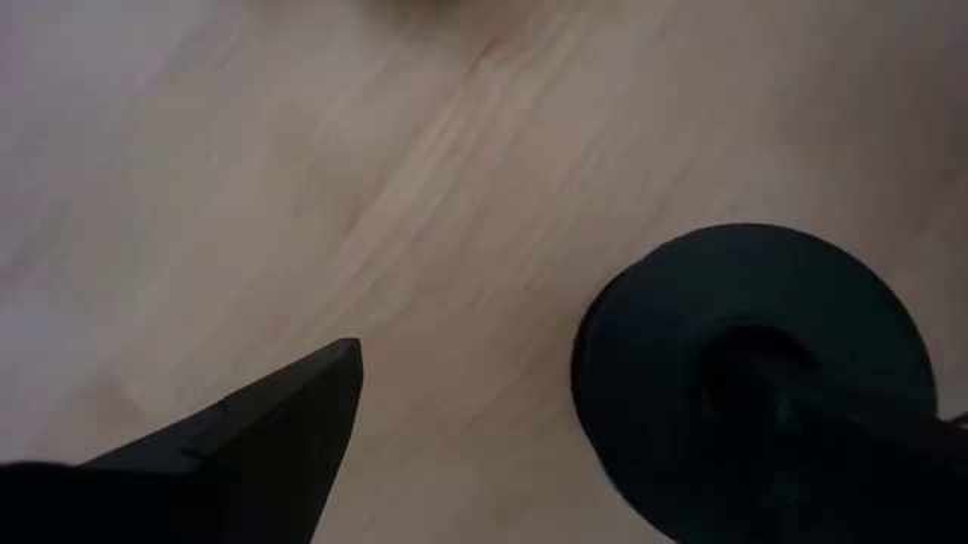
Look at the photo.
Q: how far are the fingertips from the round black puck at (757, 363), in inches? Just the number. 1.7
